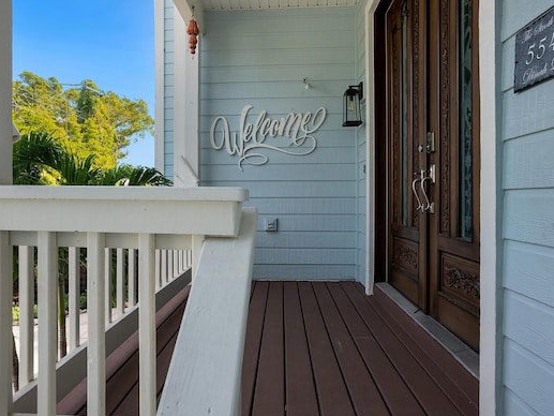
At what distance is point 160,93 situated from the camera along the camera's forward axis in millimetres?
3620

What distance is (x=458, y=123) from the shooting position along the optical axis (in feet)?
5.56

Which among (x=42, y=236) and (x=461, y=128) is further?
(x=461, y=128)

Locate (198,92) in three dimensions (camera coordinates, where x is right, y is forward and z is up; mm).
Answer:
(-754, 3254, 1108)

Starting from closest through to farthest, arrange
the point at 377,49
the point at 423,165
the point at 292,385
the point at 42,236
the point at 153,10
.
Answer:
the point at 42,236, the point at 292,385, the point at 423,165, the point at 377,49, the point at 153,10

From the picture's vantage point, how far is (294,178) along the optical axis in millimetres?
3416

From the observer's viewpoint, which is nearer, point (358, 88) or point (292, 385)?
point (292, 385)

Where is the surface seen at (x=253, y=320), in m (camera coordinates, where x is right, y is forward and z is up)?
(-0.16, 2.32, -0.74)

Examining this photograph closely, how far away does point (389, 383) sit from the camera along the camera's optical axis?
1.55 metres

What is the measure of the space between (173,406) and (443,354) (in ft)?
4.82

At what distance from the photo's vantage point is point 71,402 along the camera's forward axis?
1.33 meters

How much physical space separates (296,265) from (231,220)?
2.78 m

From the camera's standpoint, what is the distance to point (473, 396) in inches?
55.2

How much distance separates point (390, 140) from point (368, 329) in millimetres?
1446

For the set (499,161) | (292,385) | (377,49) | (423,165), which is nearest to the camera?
(499,161)

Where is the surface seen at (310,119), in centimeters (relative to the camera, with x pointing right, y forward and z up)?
(32, 338, 87)

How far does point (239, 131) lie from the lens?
339 centimetres

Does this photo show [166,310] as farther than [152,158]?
No

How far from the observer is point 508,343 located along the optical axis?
116 centimetres

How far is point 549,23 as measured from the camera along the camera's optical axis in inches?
37.6

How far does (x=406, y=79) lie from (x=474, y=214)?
1232mm

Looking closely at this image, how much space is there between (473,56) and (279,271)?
245 cm

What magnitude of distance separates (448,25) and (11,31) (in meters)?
1.88
